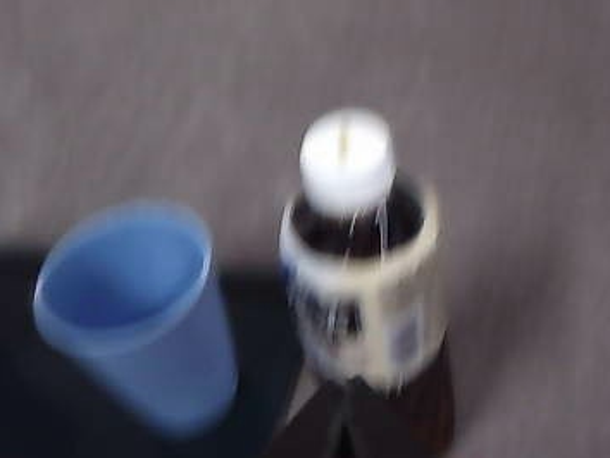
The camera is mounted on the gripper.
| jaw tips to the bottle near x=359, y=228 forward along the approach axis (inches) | 6.3 |
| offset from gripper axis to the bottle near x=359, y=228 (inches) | 0.2 to the right, then 1.4 down |
